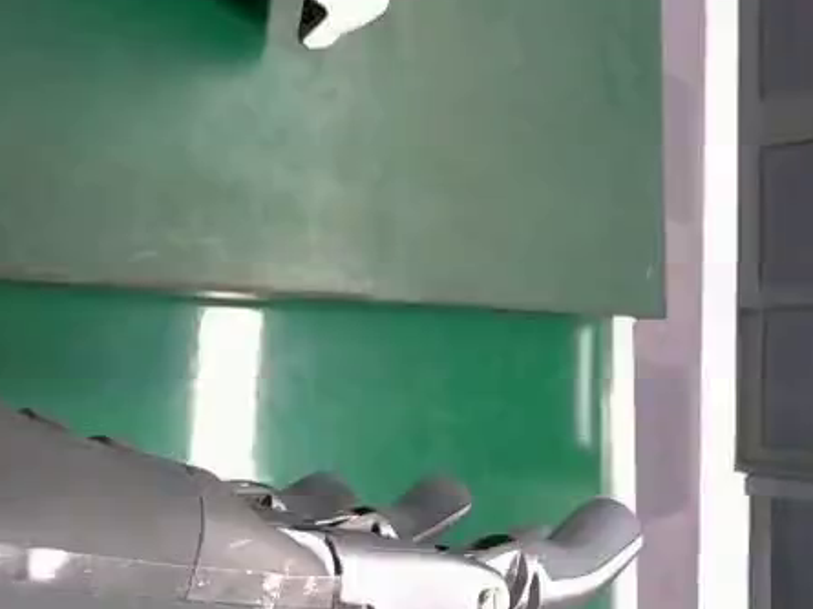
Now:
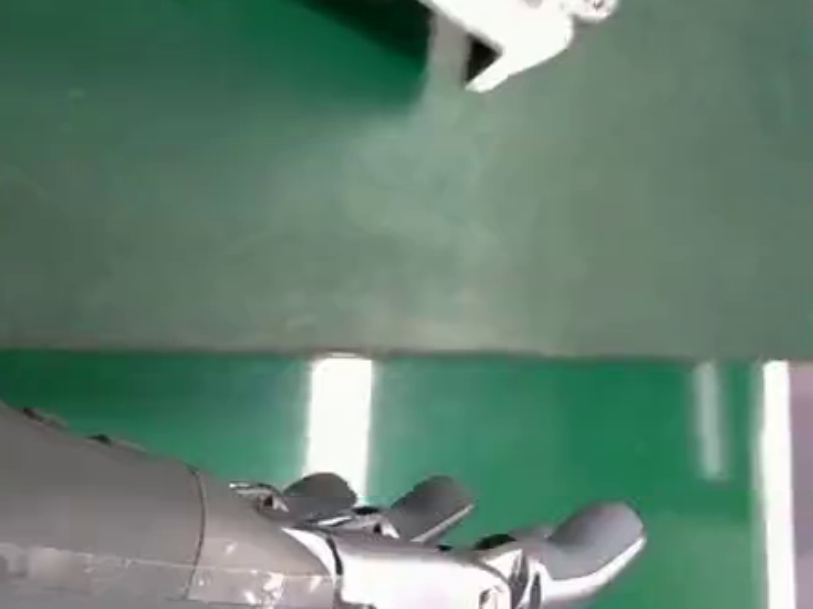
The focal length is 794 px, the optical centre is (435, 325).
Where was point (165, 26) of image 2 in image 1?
out of view
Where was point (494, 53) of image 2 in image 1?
[322, 13]
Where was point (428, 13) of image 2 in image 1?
out of view
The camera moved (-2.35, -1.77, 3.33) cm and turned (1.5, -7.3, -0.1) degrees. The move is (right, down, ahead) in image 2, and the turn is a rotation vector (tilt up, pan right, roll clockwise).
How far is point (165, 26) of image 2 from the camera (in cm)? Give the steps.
Same point in image 1: out of view, so can't triangulate
Depth by eye ≈ 28.0 cm
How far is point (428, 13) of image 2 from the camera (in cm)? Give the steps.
Same point in image 1: out of view, so can't triangulate
Depth by eye ≈ 36.6 cm
